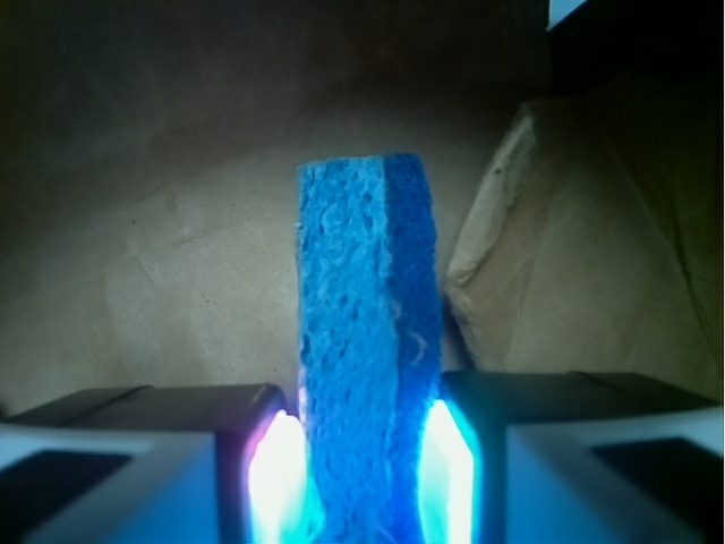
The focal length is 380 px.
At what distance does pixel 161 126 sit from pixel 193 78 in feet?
0.04

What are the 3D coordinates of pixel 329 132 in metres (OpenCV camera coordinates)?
(-0.003, -0.031, 0.078)

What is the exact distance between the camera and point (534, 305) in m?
0.07

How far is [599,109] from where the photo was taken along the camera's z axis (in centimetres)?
7.8

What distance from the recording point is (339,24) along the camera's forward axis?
0.07 m

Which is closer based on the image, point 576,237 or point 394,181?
point 394,181

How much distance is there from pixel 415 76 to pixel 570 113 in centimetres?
3.5

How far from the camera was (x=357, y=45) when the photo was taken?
74 mm

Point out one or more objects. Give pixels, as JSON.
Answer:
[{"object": "blue sponge", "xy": [366, 375]}]

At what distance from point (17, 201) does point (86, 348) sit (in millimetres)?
34

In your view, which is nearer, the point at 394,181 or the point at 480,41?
the point at 394,181

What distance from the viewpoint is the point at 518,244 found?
7.6 cm

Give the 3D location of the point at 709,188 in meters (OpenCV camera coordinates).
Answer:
(0.077, -0.019, 0.070)

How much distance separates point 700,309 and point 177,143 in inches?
4.58

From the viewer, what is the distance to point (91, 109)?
0.221ft

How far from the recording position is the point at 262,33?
0.07m

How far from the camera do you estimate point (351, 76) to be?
0.08 meters

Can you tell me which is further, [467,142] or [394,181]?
[467,142]
